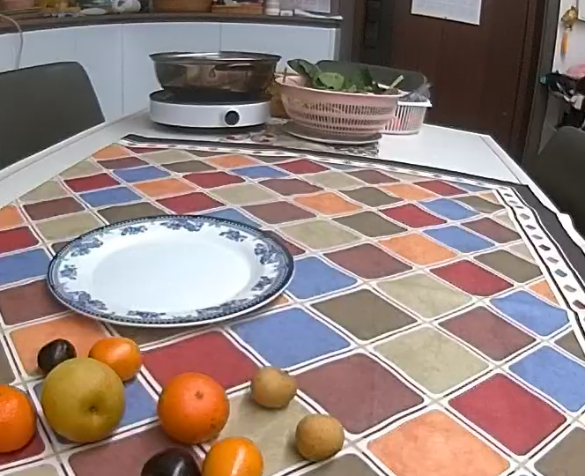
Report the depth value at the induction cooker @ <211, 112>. 99.4 centimeters.
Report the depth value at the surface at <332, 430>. 28.3 centimeters.
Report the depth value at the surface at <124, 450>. 28.0 centimeters.
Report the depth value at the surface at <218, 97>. 102.2 centimeters.
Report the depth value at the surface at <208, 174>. 77.9 centimeters.
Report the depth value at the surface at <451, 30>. 240.5 centimeters.
